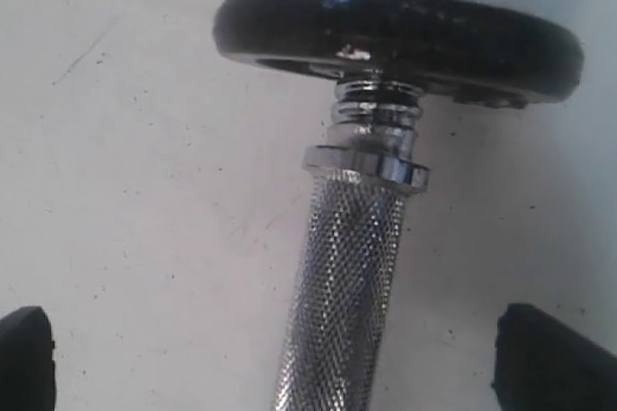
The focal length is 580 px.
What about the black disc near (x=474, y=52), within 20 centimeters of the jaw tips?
Yes
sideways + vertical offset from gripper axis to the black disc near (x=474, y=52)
Right 3.7 centimeters; up 5.8 centimeters
